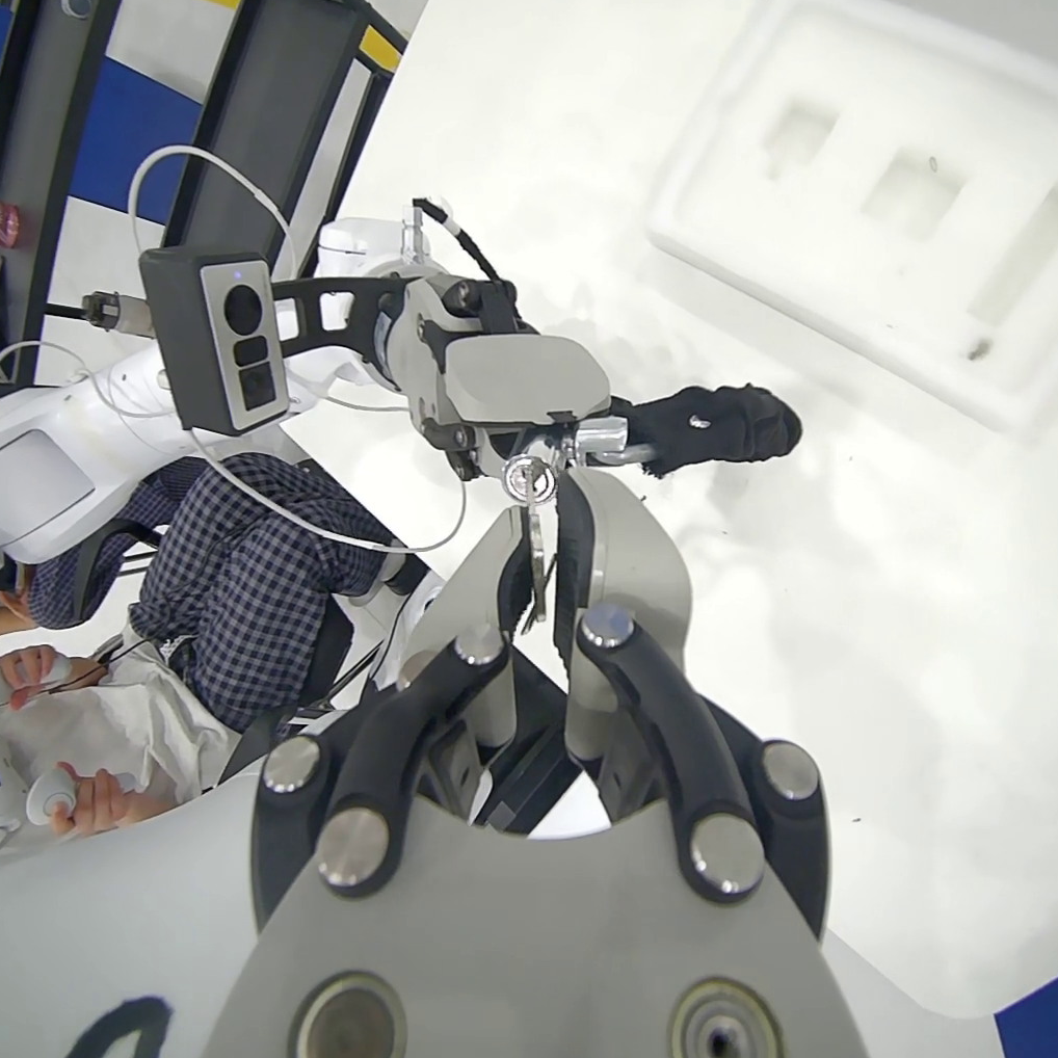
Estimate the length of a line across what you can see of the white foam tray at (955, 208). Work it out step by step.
True size ≈ 21.6 cm
Opposite edges: (841, 341), (1002, 45)
Size in the image = √((1002 - 841)² + (341 - 45)²) = 337 px
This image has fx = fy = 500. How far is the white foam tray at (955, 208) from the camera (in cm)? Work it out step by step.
Depth = focal length · true size / size in the image = 500 · 21.6 / 337 = 32.0 cm
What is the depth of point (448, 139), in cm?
49.6
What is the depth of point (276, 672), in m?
0.838
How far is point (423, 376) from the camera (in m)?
0.222
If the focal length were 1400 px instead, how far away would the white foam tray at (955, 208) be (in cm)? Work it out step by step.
Depth = focal length · true size / size in the image = 1400 · 21.6 / 337 = 89.7 cm
